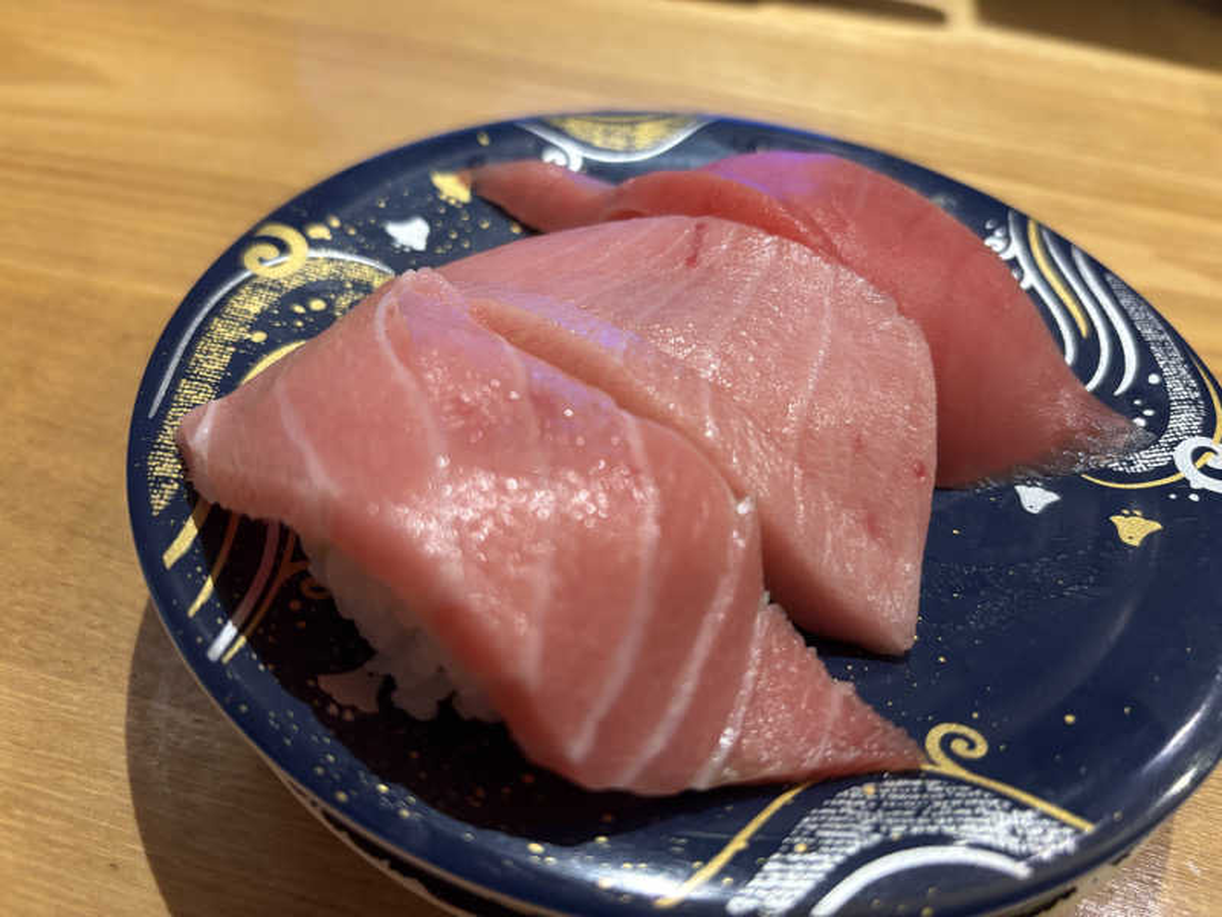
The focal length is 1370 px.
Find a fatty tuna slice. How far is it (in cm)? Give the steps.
Location: (539, 547)
Edges: (277, 364), (906, 767)
Size in pixels = sqrt((906 - 277)^2 + (767 - 364)^2) = 747 px
Physical size: about 7.8 cm
Depth = focal length * physical size / size in pixels = 1370 * 7.8 / 747 = 14.3 cm
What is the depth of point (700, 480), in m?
0.146
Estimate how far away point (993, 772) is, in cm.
14.6
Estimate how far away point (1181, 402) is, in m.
0.189
